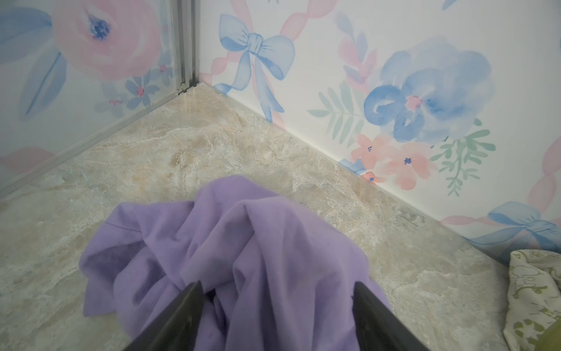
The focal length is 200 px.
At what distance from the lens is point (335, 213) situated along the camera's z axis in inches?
12.21

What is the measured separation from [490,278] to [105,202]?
0.584m

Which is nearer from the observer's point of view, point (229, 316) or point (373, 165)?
point (229, 316)

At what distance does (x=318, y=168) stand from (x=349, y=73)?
15.0cm

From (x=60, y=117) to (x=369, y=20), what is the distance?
42.5cm

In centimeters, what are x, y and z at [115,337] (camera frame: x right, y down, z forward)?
(-13.5, 12.3, 16.4)

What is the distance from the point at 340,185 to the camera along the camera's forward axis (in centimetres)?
34.7

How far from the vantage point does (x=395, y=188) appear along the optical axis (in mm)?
395

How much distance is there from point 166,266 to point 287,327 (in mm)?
104

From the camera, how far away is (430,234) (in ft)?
1.148

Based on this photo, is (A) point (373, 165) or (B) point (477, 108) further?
(A) point (373, 165)

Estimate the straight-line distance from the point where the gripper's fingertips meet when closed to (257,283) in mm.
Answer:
13

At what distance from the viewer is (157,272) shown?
16.2cm

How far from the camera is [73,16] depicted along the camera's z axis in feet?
0.730

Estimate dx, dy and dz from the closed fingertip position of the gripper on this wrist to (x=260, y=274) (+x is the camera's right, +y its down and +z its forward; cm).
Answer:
(-0.8, -0.4, 1.0)

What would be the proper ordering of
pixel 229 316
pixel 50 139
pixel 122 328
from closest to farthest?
1. pixel 229 316
2. pixel 122 328
3. pixel 50 139

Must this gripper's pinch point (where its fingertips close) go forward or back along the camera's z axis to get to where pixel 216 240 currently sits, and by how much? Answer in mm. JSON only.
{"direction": "forward", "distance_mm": 23}

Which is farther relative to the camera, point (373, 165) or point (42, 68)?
point (373, 165)

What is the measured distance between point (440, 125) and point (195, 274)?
37.8 centimetres

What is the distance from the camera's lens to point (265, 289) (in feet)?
0.340

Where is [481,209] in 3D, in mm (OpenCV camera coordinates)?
(374, 50, 356)

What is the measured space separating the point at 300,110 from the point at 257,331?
343mm

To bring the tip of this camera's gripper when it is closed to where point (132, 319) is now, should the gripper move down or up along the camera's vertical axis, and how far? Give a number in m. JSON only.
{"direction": "down", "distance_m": 0.045}

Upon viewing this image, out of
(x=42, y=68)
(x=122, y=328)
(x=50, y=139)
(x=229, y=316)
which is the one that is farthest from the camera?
(x=50, y=139)

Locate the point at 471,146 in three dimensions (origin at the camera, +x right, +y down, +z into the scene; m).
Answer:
(0.302, -0.049, 0.303)

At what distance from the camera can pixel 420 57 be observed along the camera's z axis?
0.264 meters

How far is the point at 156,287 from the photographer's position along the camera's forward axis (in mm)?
152
